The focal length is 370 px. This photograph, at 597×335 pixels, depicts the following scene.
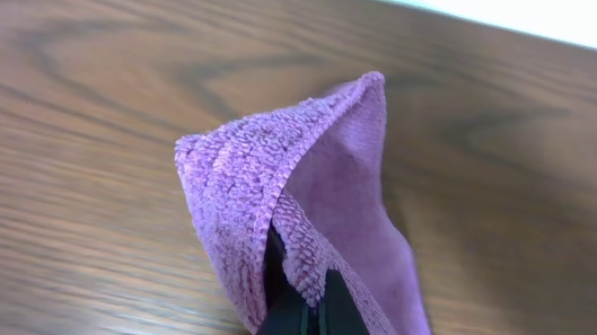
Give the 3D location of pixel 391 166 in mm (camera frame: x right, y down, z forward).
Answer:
(66, -1, 259)

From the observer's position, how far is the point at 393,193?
254 mm

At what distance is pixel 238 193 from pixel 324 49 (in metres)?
0.203

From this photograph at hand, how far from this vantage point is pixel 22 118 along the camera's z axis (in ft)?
0.801

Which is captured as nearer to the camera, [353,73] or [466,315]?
[466,315]

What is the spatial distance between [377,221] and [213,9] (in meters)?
0.197

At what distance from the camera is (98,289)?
223 mm

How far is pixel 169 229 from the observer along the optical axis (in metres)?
0.235

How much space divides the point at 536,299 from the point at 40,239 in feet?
1.065

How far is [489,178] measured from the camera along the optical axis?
0.862ft

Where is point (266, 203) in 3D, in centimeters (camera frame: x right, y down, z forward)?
(-0.8, 1.0, 9.9)

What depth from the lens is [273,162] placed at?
0.348 feet

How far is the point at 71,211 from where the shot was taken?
233 mm

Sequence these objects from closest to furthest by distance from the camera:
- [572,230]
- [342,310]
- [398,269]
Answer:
[342,310]
[398,269]
[572,230]

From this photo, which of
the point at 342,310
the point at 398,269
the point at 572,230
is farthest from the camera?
the point at 572,230

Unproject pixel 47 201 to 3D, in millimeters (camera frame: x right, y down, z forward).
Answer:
(-156, 21, 233)

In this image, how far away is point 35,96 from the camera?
0.817 ft

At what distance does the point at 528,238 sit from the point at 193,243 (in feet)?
0.760

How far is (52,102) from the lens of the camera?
249 millimetres

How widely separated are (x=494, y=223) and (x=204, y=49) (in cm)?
24.4

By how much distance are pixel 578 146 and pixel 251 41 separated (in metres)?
0.266

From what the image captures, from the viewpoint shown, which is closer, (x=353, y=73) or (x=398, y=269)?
(x=398, y=269)
